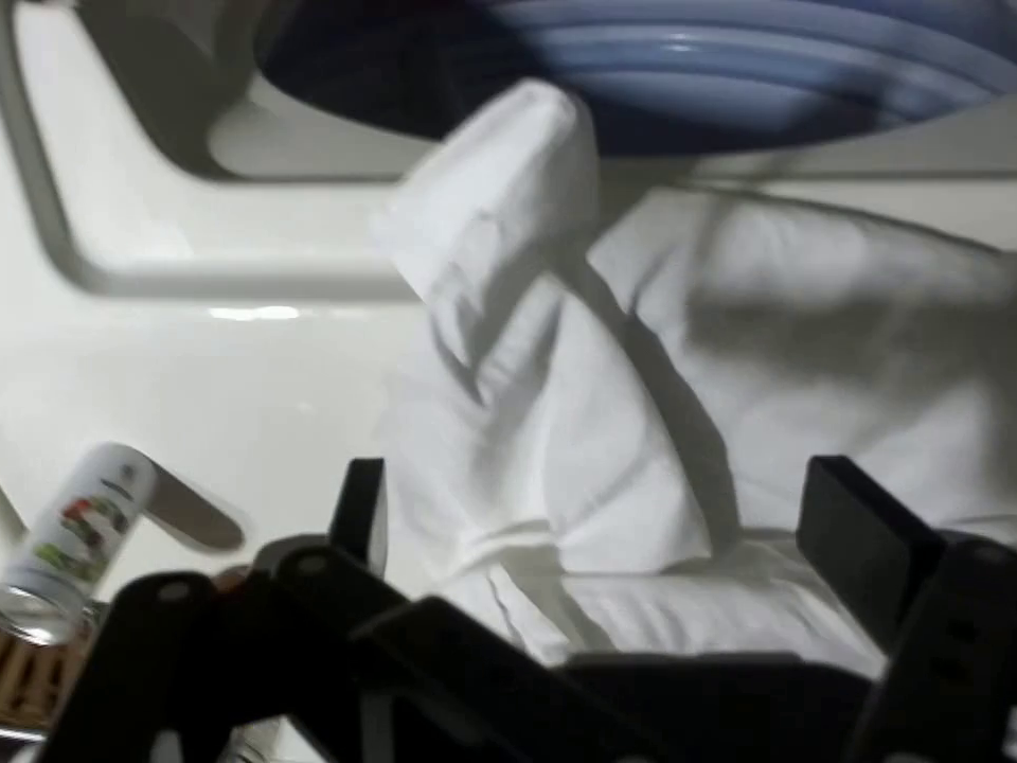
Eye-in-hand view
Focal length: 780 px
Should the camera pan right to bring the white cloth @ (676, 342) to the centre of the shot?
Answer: yes
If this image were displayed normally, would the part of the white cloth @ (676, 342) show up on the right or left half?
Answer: right
